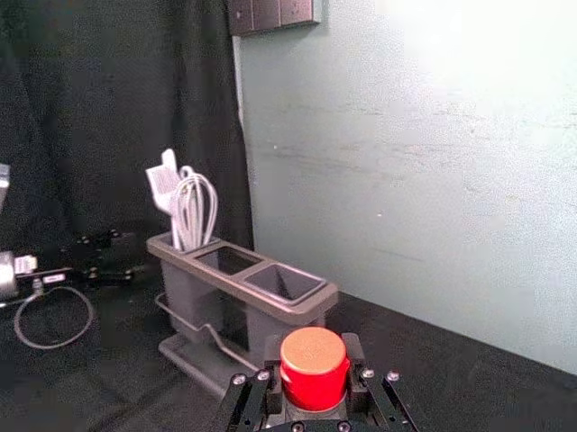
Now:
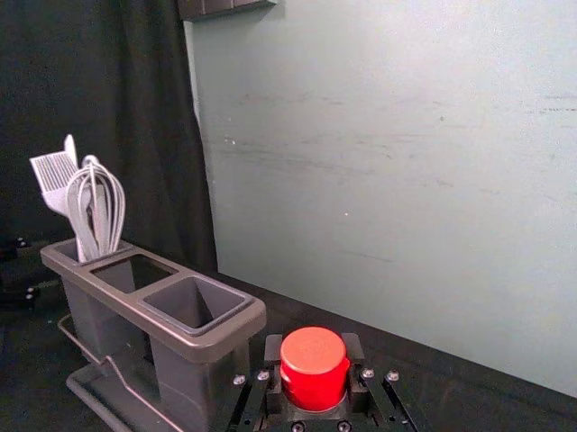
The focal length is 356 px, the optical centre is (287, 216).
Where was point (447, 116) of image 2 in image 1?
[477, 128]
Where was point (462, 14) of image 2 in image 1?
[494, 37]
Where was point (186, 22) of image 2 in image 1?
[234, 37]
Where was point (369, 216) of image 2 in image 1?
[401, 218]
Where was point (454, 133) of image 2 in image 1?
[484, 144]
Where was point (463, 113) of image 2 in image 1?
[493, 126]
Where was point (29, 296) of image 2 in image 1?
[127, 277]
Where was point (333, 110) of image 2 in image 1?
[370, 120]
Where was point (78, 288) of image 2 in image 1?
[182, 271]
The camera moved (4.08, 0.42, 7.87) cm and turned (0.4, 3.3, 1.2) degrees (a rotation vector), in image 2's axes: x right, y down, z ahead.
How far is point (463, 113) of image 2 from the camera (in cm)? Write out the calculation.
Same point in image 1: (493, 126)
Lens distortion: small
Without the rotation = (493, 126) rotated by (-0.4, -3.3, -1.2) degrees = (464, 127)
Disparity in y = 127 - 113 = 14 px
Pixels from centre = 127 - 216 = -89 px
Depth = (focal length * move down - pixels from centre * move ahead) / disparity = (356 * 0.42 - (-89) * 7.87) / 14 = (149.52 - (-700.43)) / 14 = 849.95 / 14 = 60.7 cm
